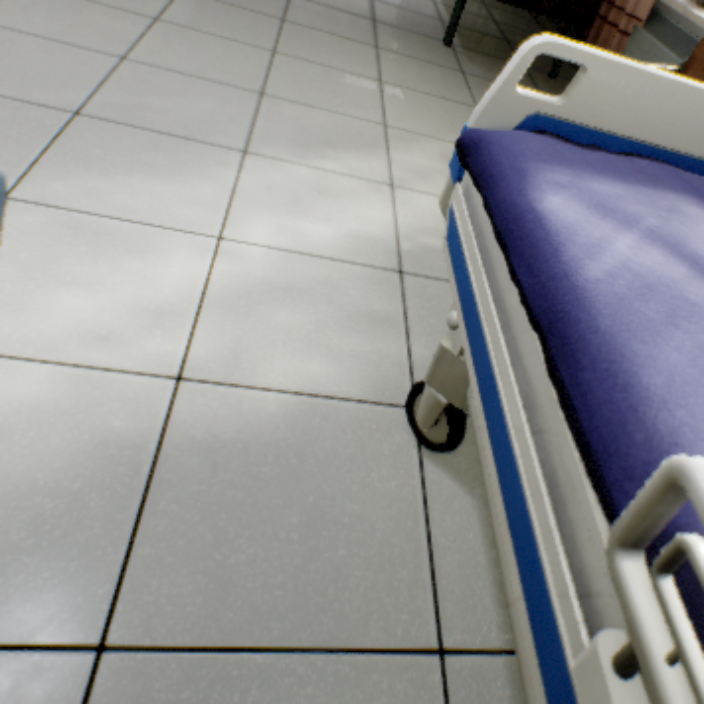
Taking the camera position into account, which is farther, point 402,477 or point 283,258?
point 283,258

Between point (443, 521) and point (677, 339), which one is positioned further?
point (443, 521)

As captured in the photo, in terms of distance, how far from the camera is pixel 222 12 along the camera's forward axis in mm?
2983

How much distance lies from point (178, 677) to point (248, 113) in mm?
1833

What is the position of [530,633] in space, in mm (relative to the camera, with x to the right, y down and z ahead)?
(204, 308, 744)

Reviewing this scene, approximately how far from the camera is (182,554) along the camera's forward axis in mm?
1134

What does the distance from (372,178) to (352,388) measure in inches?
38.8

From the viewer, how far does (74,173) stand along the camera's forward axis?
178 cm

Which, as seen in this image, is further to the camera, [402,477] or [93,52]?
[93,52]

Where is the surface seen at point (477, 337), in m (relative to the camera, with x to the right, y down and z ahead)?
(0.21, -0.03, 1.02)

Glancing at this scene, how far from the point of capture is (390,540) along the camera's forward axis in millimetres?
1223

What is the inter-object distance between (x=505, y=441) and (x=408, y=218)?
130 centimetres

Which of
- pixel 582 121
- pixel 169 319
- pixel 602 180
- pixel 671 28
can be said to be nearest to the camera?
pixel 602 180

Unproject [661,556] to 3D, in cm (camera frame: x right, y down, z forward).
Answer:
(26, 17, 52)

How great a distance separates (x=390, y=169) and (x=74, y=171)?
1.01 m

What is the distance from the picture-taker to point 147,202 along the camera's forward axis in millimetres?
1767

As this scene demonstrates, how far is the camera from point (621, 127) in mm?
1262

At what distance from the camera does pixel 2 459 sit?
1.18m

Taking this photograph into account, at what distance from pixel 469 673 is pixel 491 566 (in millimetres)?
190

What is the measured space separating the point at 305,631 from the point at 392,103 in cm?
225

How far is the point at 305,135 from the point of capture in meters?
2.28

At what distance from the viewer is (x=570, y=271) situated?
0.85m

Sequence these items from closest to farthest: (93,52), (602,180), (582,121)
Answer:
(602,180) → (582,121) → (93,52)
